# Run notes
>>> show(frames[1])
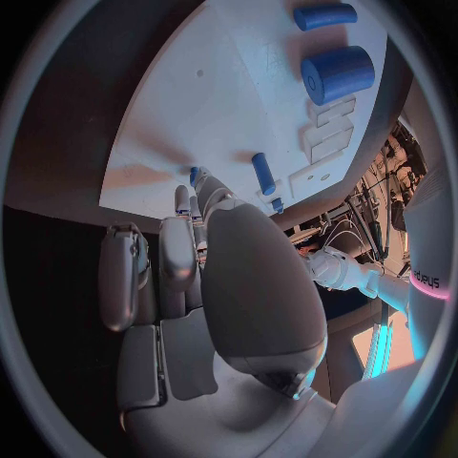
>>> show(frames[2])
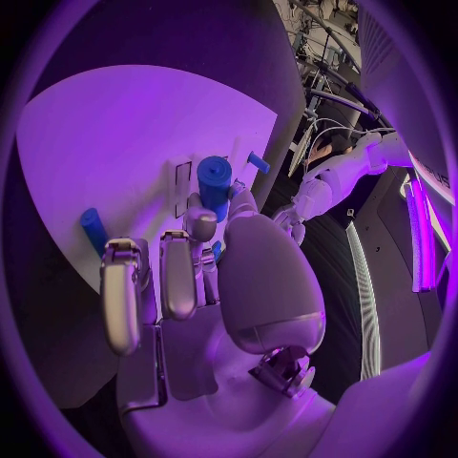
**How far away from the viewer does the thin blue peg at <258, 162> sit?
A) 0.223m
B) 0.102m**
A

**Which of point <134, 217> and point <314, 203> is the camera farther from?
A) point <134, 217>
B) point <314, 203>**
B

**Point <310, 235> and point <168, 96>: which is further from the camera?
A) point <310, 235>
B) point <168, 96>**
A

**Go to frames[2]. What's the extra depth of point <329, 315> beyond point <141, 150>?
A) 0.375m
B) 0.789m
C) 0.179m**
B

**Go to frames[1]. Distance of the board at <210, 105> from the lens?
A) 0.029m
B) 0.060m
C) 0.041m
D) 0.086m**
D

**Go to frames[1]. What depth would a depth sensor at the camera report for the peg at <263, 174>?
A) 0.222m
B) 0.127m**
B

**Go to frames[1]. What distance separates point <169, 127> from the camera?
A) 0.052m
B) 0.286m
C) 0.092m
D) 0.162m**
C

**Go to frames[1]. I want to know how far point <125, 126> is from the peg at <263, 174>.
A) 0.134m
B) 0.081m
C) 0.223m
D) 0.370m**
A

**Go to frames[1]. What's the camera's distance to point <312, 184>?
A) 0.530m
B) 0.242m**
B

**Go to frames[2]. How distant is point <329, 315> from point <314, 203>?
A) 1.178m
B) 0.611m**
A

